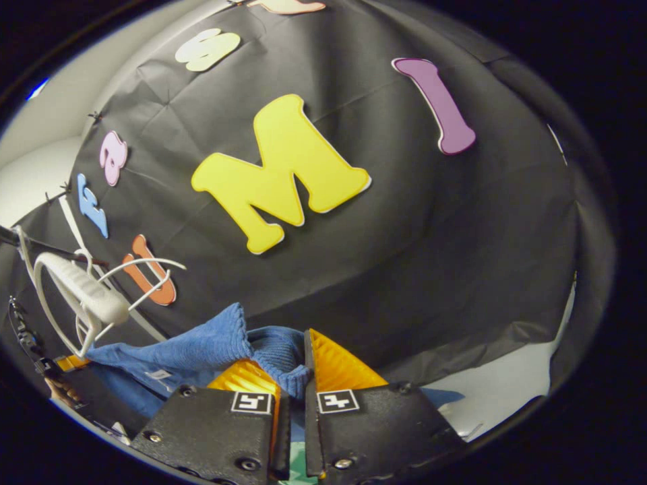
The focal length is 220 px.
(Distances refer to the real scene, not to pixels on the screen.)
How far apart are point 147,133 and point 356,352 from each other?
1.054 m

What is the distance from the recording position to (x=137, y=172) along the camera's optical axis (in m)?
0.460

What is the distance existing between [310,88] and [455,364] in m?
1.183

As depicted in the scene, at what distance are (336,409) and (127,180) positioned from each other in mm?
840

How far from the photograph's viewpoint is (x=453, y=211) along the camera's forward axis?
1.401 feet

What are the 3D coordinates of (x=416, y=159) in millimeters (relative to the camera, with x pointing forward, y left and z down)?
(383, -196, -191)

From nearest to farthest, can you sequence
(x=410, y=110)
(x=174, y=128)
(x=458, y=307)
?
1. (x=410, y=110)
2. (x=174, y=128)
3. (x=458, y=307)

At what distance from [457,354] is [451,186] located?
742 millimetres

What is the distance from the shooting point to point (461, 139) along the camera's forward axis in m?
0.342

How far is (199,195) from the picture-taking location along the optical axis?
0.468 metres

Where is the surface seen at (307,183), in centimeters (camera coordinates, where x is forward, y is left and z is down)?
(42.7, 3.0, -13.7)

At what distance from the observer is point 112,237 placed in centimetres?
56.5

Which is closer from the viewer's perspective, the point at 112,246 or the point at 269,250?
the point at 269,250

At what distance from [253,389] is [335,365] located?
1.73 inches

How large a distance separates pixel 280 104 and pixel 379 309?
619mm

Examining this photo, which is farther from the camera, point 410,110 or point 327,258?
point 327,258

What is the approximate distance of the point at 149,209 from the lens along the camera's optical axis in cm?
50.7

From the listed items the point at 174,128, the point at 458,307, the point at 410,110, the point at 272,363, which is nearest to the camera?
the point at 272,363

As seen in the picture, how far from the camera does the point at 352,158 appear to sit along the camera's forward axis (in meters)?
0.400

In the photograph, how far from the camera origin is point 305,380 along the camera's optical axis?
7.9 centimetres

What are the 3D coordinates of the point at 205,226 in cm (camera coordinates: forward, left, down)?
(50.1, 30.5, -4.9)

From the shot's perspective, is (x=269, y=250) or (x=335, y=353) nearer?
(x=335, y=353)

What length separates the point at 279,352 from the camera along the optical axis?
0.104 meters
